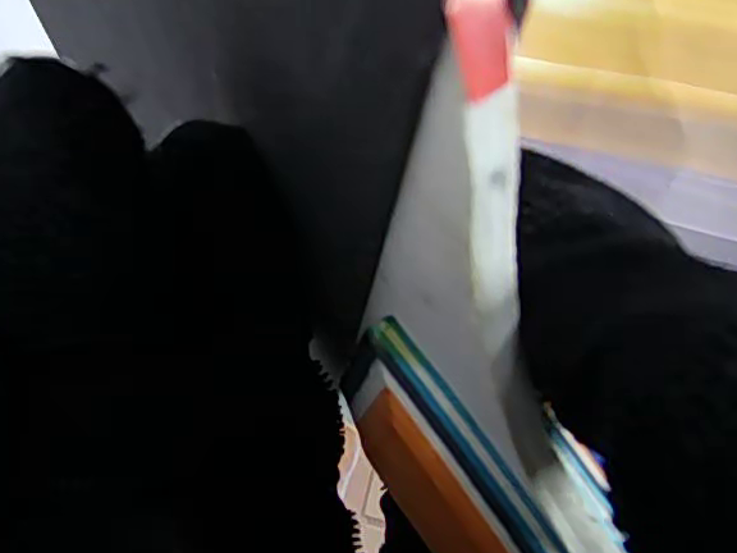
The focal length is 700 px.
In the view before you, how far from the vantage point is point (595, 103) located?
0.552m

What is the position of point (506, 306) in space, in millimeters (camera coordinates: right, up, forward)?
(15, -3, 80)

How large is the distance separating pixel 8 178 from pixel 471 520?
0.242 ft

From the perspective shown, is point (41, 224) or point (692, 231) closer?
point (41, 224)

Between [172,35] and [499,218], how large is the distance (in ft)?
0.210

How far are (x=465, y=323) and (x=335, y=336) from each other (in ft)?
0.090

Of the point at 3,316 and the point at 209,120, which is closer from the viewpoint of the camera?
the point at 3,316

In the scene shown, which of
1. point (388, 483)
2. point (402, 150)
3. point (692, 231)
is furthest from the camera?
point (692, 231)

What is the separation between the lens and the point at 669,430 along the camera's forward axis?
65 mm

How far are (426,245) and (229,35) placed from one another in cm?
4.0

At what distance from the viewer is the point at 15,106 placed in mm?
87

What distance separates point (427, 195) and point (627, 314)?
23 millimetres

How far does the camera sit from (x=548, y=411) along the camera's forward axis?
0.274 ft

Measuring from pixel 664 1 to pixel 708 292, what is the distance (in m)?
0.561

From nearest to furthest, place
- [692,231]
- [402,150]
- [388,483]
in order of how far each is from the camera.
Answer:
[402,150], [388,483], [692,231]

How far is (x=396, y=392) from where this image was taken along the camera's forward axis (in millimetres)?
96

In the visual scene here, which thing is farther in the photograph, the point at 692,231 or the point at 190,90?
the point at 692,231

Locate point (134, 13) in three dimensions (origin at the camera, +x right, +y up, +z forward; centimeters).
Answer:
(-3.9, 4.4, 11.5)

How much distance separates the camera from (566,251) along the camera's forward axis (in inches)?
3.24

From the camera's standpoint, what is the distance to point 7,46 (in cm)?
31.0

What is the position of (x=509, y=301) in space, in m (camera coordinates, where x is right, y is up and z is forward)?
(0.015, -0.003, 0.079)

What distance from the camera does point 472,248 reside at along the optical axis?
0.247 ft

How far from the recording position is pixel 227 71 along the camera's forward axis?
99mm
